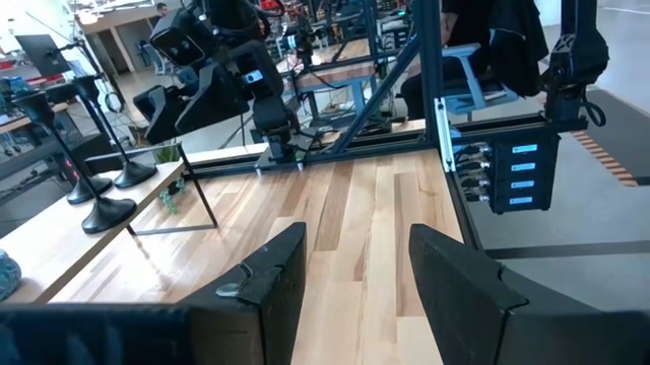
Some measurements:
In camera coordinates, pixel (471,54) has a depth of 2044mm.
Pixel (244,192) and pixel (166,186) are 247mm apart.
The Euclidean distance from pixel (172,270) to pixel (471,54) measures 2121mm.
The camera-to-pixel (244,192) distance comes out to 767mm.
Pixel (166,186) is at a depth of 529mm.
